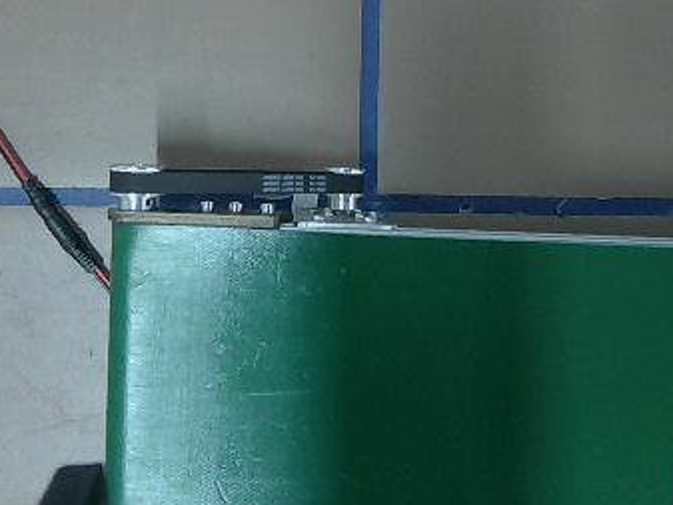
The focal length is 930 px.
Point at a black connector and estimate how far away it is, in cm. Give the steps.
Position in the image: (50, 208)
Edge pixels: (29, 180), (101, 276)
Size in the image = sqrt((101 - 29)^2 + (276 - 180)^2) = 120 px
Real size: about 6.5 cm
Depth = focal length * real size / size in the image = 930 * 6.5 / 120 = 50.4 cm
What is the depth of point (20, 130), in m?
0.504
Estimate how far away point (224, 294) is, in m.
0.433
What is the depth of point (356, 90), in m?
0.503
